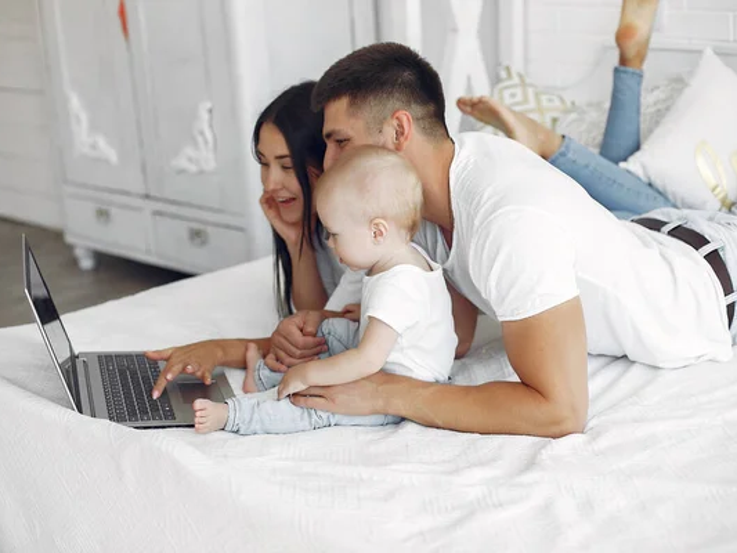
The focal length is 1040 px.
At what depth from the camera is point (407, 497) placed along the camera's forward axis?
134cm

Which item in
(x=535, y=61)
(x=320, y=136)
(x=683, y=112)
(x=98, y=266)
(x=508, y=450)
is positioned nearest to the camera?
(x=508, y=450)

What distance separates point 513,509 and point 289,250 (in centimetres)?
103

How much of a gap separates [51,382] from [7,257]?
2917 millimetres

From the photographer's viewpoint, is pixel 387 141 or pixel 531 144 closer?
pixel 387 141

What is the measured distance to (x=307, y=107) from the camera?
6.80 ft

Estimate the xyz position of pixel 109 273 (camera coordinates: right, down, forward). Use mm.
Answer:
(-1036, -14, 4165)

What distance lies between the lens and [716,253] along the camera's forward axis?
185 centimetres

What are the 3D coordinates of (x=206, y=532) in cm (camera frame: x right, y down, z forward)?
(-21, 33, 134)

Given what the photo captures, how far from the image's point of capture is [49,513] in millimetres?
1544

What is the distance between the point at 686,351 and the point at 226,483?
2.77ft

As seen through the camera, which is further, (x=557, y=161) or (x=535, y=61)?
(x=535, y=61)

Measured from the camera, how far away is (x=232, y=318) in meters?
2.19

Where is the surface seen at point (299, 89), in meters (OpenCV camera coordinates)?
(-0.14, -0.38, 2.11)

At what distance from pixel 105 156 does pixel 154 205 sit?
0.32 metres

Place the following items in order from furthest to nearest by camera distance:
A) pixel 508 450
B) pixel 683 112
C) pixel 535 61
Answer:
pixel 535 61, pixel 683 112, pixel 508 450

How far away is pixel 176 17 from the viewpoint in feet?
11.3

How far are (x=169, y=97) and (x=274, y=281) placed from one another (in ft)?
4.63

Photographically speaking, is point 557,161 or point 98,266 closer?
point 557,161

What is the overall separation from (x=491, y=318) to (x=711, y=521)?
0.98 metres

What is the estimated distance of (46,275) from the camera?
4.18 meters

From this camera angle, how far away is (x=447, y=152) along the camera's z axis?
1722 mm

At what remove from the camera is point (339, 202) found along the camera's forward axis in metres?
1.61
